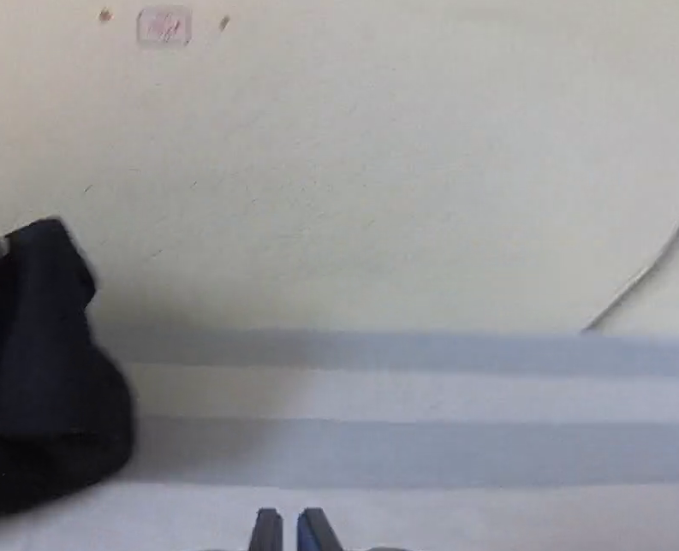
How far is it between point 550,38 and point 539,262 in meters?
0.158

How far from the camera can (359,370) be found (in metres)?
0.357

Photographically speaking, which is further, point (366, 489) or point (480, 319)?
point (480, 319)

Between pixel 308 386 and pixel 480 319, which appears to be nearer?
pixel 308 386

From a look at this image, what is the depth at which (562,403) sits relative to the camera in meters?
0.336

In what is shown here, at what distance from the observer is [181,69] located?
36.9cm

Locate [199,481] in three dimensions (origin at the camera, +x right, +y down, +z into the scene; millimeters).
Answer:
(-61, 89, 260)

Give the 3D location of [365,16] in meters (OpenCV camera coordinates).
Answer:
(0.017, -0.159, 0.366)

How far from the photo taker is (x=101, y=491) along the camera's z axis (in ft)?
0.814

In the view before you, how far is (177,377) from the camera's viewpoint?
340 mm

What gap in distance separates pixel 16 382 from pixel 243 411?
0.121 meters

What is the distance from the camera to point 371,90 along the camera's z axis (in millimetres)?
385

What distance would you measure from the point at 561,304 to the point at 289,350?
0.692ft

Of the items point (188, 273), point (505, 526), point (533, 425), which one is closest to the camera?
point (505, 526)

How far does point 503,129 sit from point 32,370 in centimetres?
31.5

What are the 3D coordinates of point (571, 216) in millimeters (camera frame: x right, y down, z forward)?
(164, -45, 429)

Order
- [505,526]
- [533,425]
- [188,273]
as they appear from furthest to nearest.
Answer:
[188,273] > [533,425] > [505,526]

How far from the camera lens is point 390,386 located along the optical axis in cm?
34.4

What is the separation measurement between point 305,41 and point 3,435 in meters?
0.277

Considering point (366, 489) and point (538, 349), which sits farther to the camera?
point (538, 349)

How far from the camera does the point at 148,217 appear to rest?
0.405 m

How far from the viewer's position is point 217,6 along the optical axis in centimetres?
35.6

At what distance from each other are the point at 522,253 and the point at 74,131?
0.312 m
